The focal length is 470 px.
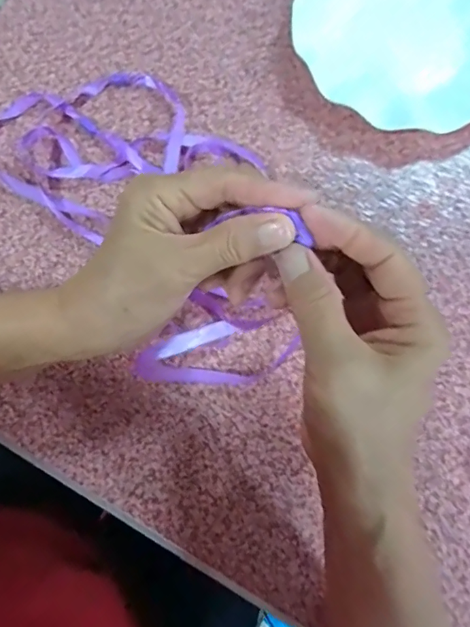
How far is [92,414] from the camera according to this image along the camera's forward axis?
32.2cm

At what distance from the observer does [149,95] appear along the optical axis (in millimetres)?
364

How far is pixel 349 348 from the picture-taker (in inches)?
8.08

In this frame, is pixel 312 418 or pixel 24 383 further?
pixel 24 383

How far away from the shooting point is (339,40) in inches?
14.19

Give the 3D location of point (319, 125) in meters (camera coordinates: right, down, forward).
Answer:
(0.067, -0.150, 0.365)

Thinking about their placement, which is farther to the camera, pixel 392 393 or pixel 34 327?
pixel 34 327

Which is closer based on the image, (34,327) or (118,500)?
(34,327)

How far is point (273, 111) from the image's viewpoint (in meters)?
0.365

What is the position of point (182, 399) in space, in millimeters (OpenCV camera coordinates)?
(-37, 59, 326)

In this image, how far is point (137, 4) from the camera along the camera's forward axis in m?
0.379

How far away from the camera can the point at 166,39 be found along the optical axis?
37.4 centimetres

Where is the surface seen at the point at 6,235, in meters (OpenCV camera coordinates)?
(-0.173, -0.059, 0.346)

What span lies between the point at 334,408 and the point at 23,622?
0.219 meters

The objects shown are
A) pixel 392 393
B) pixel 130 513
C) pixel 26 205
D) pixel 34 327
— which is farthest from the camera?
pixel 26 205

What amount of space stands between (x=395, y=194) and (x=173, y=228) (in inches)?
8.01

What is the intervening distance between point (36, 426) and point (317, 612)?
8.54 inches

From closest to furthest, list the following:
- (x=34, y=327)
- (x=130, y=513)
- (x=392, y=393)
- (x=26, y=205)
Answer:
(x=392, y=393), (x=34, y=327), (x=130, y=513), (x=26, y=205)

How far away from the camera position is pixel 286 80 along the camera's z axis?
369 mm

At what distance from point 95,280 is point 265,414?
0.154m

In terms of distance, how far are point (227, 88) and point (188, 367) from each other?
0.226m

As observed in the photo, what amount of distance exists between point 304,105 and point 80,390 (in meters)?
0.277

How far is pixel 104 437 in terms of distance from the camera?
320mm
